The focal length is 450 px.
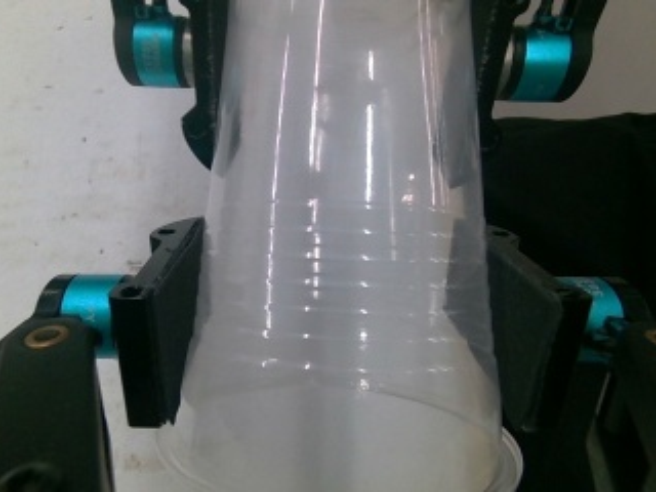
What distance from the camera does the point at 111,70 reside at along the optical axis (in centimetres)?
25.6

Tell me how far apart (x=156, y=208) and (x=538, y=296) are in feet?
0.684

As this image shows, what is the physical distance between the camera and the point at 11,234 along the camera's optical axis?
0.752ft

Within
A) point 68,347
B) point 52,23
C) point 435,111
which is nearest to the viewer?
point 68,347

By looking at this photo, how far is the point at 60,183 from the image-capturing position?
23.7 centimetres

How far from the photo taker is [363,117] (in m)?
0.079

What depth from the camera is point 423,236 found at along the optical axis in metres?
0.076

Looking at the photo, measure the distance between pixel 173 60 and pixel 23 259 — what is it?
0.200 m

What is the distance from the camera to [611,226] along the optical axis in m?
0.367

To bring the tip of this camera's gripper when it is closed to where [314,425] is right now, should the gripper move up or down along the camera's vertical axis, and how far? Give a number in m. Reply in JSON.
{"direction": "down", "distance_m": 0.020}

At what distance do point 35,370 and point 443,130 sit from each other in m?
0.077

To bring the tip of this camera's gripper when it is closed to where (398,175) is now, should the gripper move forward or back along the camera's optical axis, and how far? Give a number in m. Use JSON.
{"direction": "back", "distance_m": 0.036}

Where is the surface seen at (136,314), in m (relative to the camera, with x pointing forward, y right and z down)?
(0.065, -0.029, 0.010)

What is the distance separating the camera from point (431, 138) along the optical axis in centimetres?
8.3

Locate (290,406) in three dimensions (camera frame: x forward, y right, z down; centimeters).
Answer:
(6.8, -0.6, 2.5)

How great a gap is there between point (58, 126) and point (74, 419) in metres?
0.251

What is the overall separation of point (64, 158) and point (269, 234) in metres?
0.223

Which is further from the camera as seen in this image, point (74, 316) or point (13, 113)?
point (13, 113)

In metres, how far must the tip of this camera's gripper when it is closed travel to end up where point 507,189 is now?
0.311

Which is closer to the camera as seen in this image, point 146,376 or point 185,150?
point 146,376

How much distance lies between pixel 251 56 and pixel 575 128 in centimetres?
39.5

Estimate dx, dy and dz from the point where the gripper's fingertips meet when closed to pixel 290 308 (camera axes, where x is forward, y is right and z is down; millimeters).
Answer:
(-43, -6, 3)

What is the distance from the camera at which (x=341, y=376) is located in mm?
68

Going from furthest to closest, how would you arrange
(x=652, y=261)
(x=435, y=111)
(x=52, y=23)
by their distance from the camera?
(x=652, y=261), (x=52, y=23), (x=435, y=111)

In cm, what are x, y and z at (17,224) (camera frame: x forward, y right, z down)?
(23.1, -17.2, -1.2)

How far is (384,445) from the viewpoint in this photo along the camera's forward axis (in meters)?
0.068
